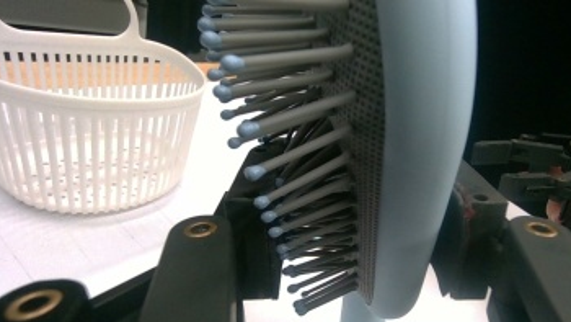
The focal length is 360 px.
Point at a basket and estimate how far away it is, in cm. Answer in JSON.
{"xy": [57, 162], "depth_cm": 21.4}
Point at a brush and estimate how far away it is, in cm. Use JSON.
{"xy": [348, 71], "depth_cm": 7.1}
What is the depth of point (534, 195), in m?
0.300
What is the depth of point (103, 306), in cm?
6.7
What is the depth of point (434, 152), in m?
0.067
